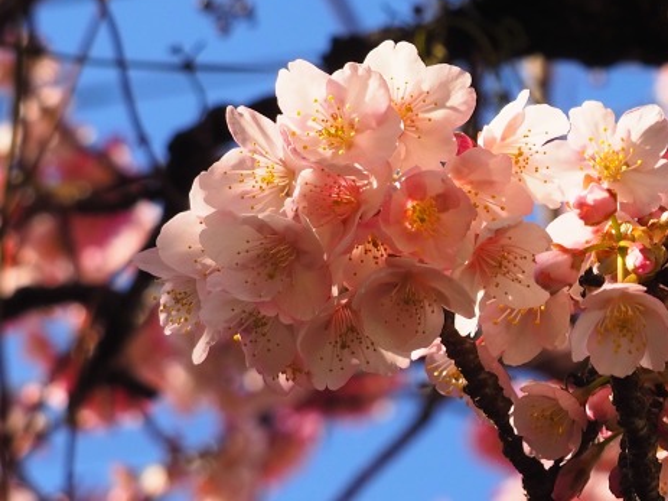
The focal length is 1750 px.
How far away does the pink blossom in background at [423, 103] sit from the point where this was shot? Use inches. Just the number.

16.2

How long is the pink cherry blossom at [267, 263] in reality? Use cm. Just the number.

3.1

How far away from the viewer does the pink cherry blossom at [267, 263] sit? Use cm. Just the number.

38.6

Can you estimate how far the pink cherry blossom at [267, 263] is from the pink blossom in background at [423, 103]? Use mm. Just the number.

57

